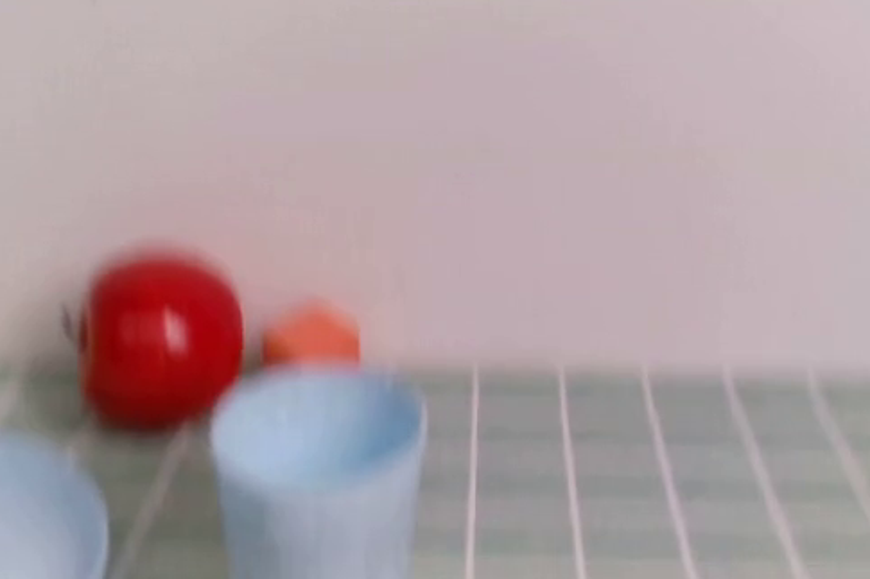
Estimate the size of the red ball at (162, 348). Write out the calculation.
Physical size ~ 8.8 cm
Edge pixels: (162, 253), (162, 431)
Apparent size = 431 - 253 = 178 px
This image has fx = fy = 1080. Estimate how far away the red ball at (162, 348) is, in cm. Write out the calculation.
Distance from the camera = focal length * physical size / apparent size = 1080 * 8.8 / 178 = 53.4 cm
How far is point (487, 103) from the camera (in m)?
0.581
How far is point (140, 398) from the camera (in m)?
0.530
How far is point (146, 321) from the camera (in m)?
0.524
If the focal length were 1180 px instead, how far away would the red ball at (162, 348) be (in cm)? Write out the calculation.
Distance from the camera = focal length * physical size / apparent size = 1180 * 8.8 / 178 = 58.3 cm
